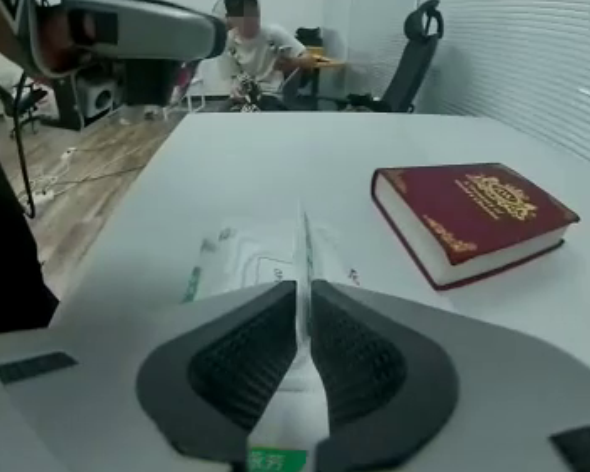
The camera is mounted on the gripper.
Which of the two, the pack at pixel (232, 262) or the person at pixel (246, 41), is further from the camera? The person.
How much distance lies between the pack at pixel (232, 262) and the person at pixel (246, 41), point to point in millimeters? 1422 mm.
How much distance separates the camera from the point at (279, 93) in millimeters? 1315 mm.
Check: the point at (158, 222) nearer than 100 mm to camera? Answer yes or no. No.
How far from the camera would you say the point at (241, 15) is in millimeters? 978 mm.
How much distance separates the camera from the point at (521, 111) in millimeters? 568 mm.
